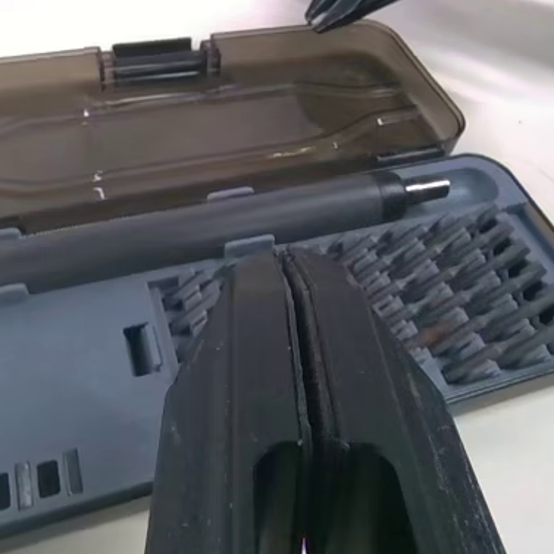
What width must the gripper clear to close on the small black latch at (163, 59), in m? 0.016 m.
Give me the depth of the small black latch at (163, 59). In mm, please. 234 mm.
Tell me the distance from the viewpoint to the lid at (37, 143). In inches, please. 8.2 in.
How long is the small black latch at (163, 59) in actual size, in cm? 3.7 cm.
